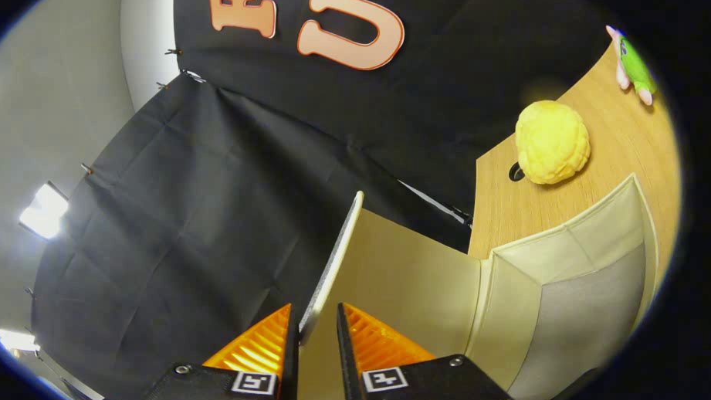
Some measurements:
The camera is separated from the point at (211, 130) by 85 cm.
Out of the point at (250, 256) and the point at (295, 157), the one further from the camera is the point at (295, 157).
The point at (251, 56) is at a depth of 75 cm.
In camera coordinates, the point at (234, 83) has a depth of 91 cm.
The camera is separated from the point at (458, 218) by 92 cm.
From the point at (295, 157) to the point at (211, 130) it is 38 cm.
